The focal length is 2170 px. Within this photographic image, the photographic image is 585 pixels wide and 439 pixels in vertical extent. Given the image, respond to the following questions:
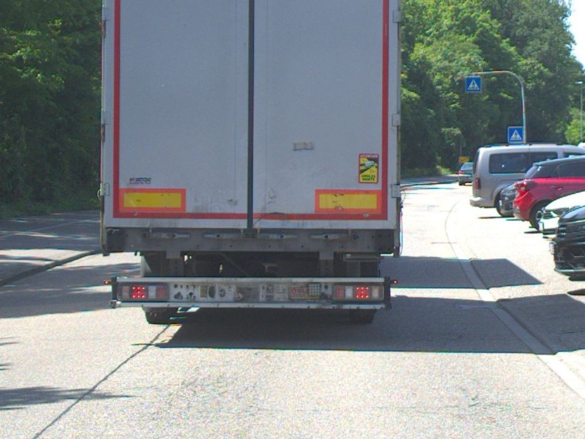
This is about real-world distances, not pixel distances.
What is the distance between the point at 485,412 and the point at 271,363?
3.78m

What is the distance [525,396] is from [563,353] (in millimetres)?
3575

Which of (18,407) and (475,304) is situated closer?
(18,407)

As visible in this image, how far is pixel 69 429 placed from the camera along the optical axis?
41.5 ft

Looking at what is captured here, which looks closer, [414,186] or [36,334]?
[414,186]

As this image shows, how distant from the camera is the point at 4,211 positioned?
50650 millimetres

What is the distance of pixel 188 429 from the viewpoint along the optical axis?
1265 cm

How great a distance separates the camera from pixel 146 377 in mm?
15780

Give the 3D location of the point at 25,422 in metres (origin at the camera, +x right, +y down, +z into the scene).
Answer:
(-1.61, 1.21, 13.07)

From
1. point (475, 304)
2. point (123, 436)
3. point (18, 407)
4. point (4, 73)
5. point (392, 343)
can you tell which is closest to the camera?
point (123, 436)

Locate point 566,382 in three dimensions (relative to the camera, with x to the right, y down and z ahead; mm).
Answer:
(1966, 1166, 15590)

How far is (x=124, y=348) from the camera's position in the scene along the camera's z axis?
1855cm

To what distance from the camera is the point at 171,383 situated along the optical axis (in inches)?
599

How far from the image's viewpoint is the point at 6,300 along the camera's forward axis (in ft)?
87.5

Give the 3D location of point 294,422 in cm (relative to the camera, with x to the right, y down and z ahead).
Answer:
(1, 120, 1292)

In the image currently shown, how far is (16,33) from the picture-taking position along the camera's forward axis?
175ft

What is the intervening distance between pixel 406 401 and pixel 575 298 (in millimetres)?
10651

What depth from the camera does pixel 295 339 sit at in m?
19.3

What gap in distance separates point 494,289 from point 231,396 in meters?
12.8

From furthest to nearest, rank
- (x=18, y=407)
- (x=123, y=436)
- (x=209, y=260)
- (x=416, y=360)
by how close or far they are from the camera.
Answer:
(x=209, y=260)
(x=416, y=360)
(x=18, y=407)
(x=123, y=436)

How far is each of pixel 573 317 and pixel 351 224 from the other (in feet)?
9.11

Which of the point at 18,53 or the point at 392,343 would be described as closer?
the point at 392,343

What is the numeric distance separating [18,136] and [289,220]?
1569 inches
